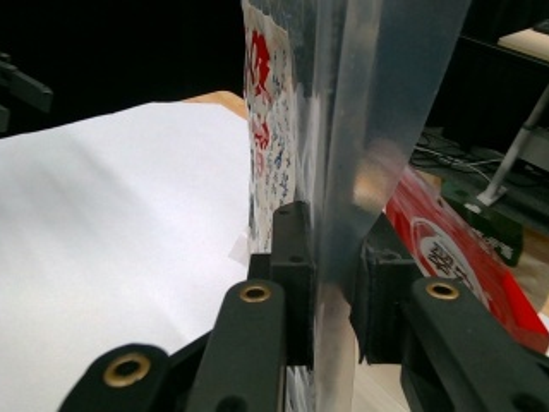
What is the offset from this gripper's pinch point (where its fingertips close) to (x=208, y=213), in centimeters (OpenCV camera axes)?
(-10.0, 0.4, 38.1)

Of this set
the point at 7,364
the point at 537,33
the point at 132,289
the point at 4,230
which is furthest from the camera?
the point at 537,33

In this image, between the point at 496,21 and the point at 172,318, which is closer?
the point at 172,318

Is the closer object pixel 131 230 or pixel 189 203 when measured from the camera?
pixel 131 230

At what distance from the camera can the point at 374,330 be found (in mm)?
77

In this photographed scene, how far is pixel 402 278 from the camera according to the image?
0.07m

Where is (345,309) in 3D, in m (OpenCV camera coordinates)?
(0.017, 0.024, 0.087)

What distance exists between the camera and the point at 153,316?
372 millimetres

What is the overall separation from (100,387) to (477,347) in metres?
0.06

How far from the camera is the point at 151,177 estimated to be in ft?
1.76

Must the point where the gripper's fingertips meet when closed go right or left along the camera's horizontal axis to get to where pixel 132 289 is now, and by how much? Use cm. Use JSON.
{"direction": "left", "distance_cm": 16.1}

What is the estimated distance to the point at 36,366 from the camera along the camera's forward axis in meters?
0.33

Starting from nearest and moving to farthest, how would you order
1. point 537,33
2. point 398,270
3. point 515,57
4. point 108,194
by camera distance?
point 398,270
point 108,194
point 515,57
point 537,33

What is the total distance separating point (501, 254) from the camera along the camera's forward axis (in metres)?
0.27

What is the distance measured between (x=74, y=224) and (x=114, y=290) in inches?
4.67

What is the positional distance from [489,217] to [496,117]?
6.581 ft

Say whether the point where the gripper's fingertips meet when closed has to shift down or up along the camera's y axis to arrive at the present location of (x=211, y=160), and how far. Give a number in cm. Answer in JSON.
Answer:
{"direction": "up", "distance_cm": 7.7}

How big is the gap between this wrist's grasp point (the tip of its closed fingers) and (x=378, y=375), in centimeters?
27.9

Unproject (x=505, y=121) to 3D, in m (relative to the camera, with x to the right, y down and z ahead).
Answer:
(1.225, -0.452, 1.911)

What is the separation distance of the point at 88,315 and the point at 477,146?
222.2cm

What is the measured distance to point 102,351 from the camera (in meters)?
0.34

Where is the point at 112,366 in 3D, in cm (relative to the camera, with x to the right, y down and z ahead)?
(-2.4, 2.4, 5.6)

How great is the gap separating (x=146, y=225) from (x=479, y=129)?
81.73 inches

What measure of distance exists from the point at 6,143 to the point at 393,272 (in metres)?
0.65

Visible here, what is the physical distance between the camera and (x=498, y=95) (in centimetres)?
186.9

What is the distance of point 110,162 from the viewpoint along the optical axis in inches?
21.80

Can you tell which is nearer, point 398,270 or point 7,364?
point 398,270
